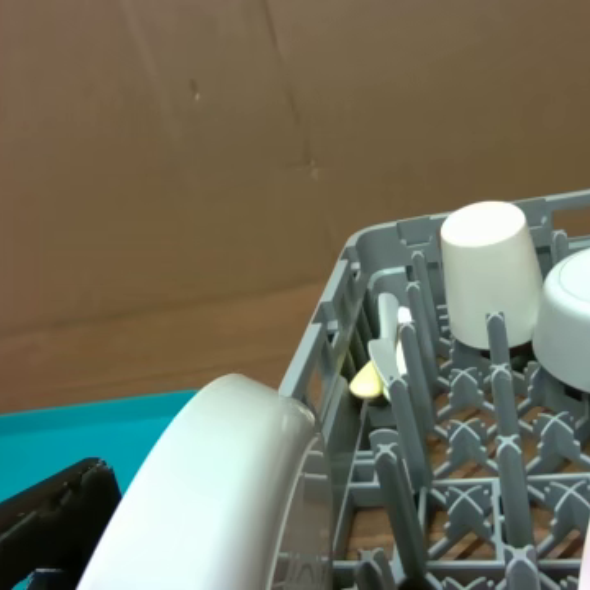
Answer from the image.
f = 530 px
- How far off are the gripper fingertips from the white cup at (492, 271)? Use a full sentence.
- The Euclidean distance from the gripper fingertips to the white cup at (492, 271) is 26.2 centimeters.
